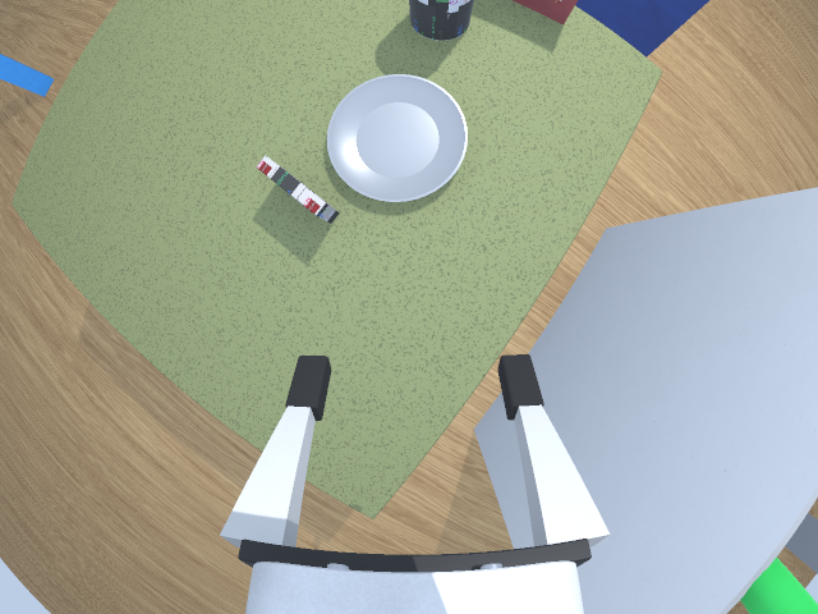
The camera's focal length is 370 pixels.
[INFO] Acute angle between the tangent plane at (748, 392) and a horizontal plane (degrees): 90°
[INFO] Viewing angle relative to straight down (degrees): 6°
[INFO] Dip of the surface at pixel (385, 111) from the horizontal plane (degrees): 1°
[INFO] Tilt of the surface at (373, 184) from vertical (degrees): 63°
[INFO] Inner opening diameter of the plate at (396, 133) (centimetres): 14.6 cm
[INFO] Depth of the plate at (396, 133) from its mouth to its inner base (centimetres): 1.5 cm
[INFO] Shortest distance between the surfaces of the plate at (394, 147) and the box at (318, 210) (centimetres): 2.9 cm
